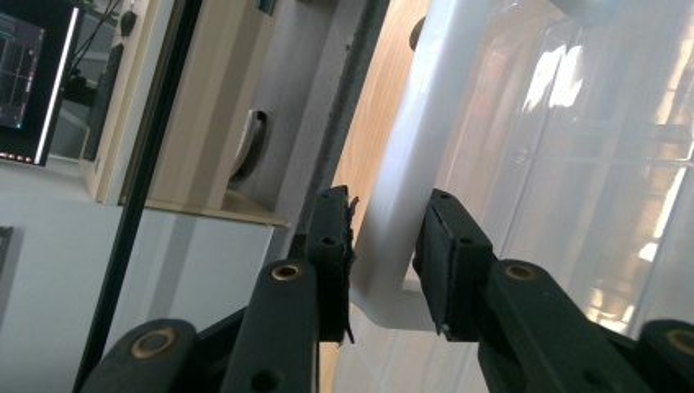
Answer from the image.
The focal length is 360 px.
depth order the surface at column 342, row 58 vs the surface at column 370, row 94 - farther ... surface at column 342, row 58
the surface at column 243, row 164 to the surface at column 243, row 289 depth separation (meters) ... 0.46
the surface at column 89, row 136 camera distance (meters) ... 1.33
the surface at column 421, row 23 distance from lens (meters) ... 0.44
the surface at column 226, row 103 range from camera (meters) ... 1.31
